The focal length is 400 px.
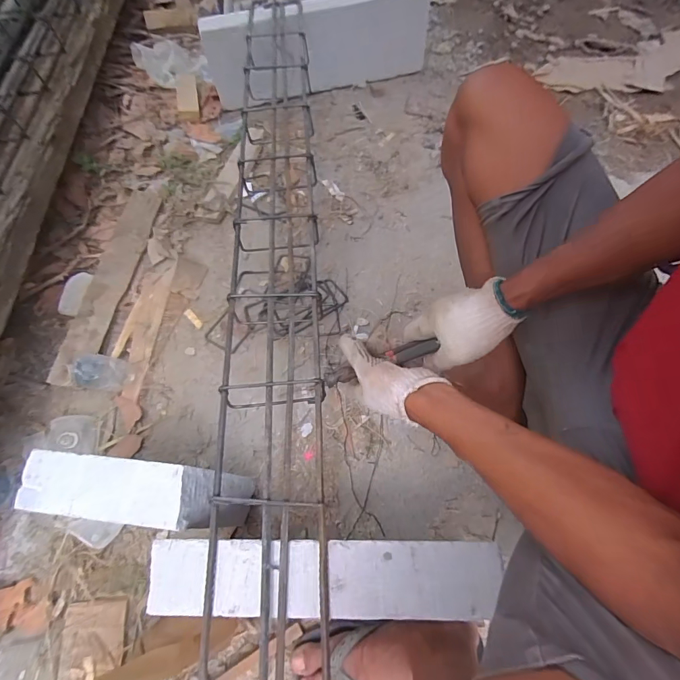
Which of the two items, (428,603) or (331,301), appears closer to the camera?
(428,603)

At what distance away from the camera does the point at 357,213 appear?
0.915 metres

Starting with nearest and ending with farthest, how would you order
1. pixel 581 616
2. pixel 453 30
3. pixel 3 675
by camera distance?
pixel 581 616 → pixel 3 675 → pixel 453 30

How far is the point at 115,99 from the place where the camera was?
1.027m

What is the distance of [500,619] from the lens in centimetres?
28.8

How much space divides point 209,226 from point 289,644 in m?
0.796

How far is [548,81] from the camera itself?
1.123 m

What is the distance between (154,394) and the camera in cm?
74.5

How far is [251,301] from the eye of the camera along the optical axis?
32.17 inches

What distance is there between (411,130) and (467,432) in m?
0.929

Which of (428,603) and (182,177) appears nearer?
(428,603)

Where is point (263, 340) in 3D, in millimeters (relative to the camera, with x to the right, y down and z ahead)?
(-148, 1, 777)

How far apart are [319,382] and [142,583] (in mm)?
413

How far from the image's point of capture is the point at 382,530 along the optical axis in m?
0.626

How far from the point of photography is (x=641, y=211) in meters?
0.364

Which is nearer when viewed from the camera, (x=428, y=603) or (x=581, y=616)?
(x=581, y=616)

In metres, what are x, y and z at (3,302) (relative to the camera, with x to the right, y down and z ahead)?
(-0.557, -0.062, 0.664)

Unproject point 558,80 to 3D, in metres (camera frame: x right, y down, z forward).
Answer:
(0.607, -0.721, 1.115)

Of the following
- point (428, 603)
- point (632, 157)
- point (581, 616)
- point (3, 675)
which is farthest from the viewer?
point (632, 157)

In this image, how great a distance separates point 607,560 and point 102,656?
2.147ft

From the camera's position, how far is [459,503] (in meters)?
0.641

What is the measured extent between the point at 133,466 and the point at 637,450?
53.1cm

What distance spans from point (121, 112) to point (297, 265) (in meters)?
0.648
